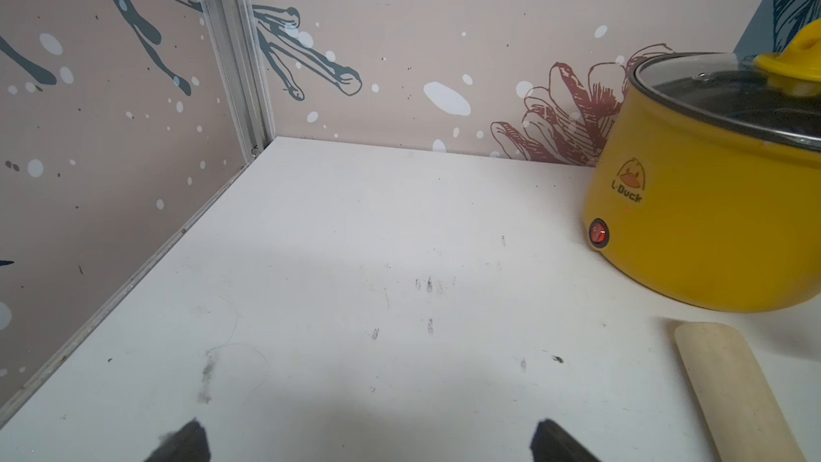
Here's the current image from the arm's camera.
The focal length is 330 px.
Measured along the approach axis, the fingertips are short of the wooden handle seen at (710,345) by 9.1 centimetres.
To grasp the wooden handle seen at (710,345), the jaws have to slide right.
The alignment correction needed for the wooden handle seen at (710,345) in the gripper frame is 20.8 centimetres to the right and 5.2 centimetres down.
